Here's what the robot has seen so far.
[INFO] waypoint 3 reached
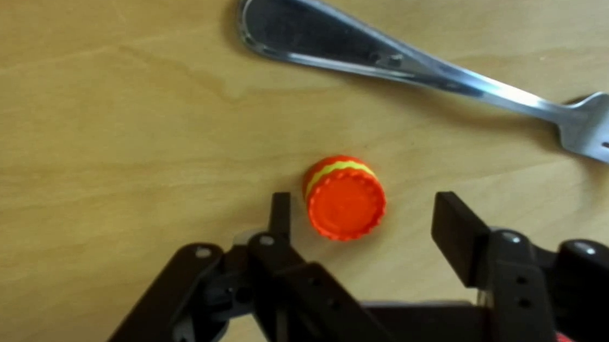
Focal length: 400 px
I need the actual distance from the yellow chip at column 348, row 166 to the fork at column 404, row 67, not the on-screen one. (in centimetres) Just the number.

4.3

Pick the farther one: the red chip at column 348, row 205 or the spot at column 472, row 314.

red chip at column 348, row 205

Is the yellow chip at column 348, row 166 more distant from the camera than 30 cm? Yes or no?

no

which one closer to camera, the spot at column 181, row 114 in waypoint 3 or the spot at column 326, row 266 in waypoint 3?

spot at column 181, row 114 in waypoint 3

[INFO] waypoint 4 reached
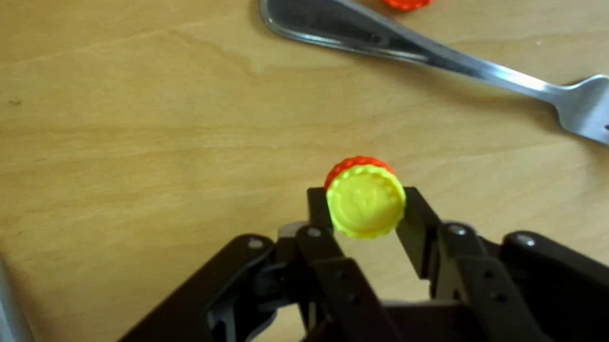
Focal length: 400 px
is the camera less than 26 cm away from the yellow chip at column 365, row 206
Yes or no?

yes

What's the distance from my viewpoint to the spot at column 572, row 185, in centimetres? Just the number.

20.0

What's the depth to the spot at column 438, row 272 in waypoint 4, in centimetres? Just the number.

12.8

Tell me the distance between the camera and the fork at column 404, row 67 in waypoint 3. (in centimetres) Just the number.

14.8

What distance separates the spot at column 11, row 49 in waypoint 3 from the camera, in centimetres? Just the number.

13.3

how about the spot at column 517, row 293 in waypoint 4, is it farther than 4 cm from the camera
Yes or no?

yes

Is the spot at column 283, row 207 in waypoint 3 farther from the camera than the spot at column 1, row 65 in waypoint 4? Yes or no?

no

